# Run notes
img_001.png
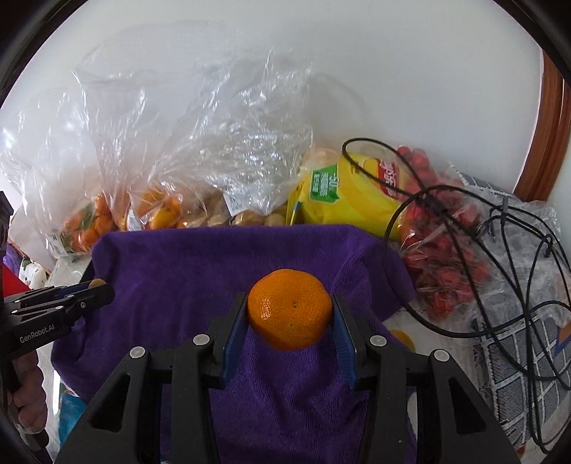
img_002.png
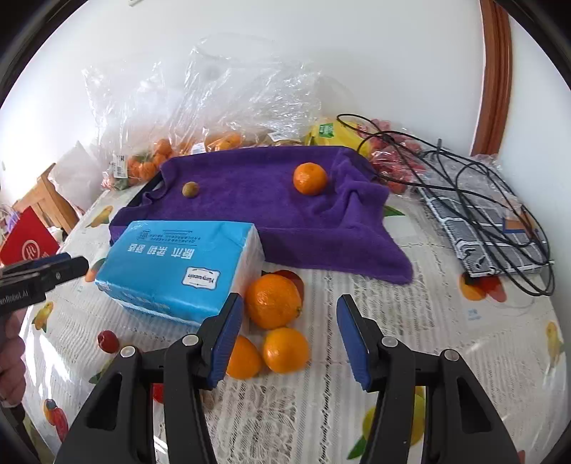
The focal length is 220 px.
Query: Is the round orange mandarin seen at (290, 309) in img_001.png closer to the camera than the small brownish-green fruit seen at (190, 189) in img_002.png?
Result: yep
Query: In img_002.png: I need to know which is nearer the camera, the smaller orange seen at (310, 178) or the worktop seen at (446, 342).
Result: worktop
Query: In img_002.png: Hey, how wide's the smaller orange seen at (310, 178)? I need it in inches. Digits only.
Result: 1.8
